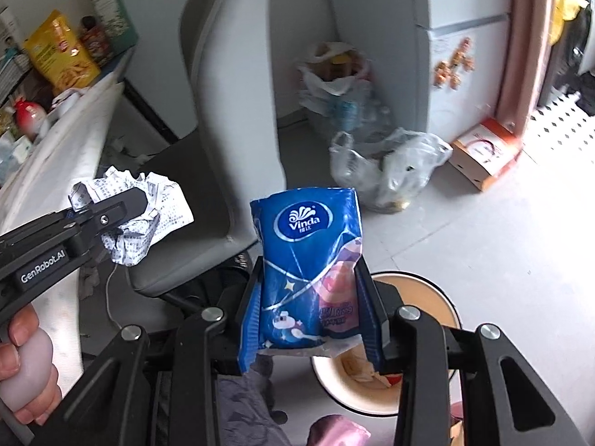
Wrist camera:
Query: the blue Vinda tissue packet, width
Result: 3.4 centimeters
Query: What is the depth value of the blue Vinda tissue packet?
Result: 10.8 centimeters
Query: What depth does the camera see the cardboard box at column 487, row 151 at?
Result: 87.1 centimeters
